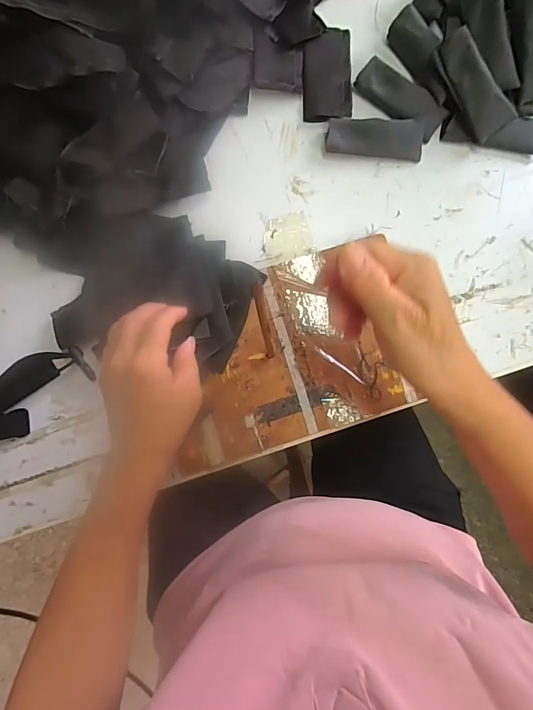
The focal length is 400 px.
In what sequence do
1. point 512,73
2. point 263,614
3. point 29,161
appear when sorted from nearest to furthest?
point 263,614 < point 29,161 < point 512,73

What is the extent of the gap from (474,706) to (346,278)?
22.5 cm

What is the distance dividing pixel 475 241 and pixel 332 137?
191mm

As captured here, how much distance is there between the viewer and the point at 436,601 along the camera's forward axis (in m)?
0.249

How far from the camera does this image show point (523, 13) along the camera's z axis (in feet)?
1.282

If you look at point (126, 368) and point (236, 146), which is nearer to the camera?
point (126, 368)

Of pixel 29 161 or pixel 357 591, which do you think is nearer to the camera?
pixel 357 591

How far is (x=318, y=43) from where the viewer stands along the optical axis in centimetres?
45.5

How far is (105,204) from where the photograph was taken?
0.391 meters

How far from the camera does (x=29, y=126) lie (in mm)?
346

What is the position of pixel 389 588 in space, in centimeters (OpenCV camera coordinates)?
(8.2, 15.5, 26.6)

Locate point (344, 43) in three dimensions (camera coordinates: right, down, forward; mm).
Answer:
(90, -359, 457)

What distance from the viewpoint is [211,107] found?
42.9 centimetres

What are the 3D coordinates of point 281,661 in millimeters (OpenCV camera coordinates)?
(9, 181, 236)

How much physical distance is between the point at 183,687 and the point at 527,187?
542 millimetres

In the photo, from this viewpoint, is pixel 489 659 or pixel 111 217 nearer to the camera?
pixel 489 659

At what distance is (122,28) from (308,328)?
0.312 meters

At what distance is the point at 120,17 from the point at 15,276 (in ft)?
0.873

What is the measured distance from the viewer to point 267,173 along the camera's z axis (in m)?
0.441

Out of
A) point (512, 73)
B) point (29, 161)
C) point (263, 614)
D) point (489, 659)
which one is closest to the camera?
point (489, 659)

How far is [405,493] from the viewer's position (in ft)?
1.422

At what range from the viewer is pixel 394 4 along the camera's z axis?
0.461 meters

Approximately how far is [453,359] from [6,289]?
443 millimetres
